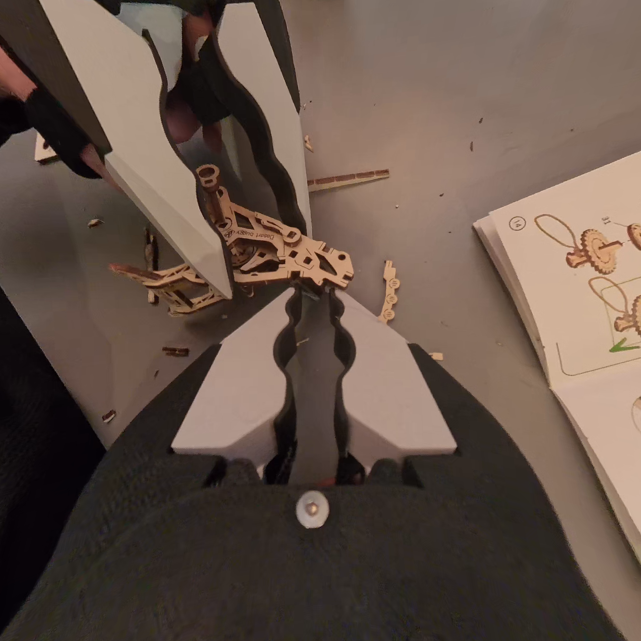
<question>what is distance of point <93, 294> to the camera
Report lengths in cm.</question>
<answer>21.2 cm</answer>
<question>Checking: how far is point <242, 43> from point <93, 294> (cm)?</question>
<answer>19.9 cm</answer>
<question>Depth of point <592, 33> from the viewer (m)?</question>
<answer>0.142 m</answer>
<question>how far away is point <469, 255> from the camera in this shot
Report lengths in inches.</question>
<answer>5.8 in</answer>
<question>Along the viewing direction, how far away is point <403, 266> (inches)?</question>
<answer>6.1 in</answer>
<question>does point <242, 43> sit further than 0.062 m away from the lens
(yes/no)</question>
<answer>yes</answer>
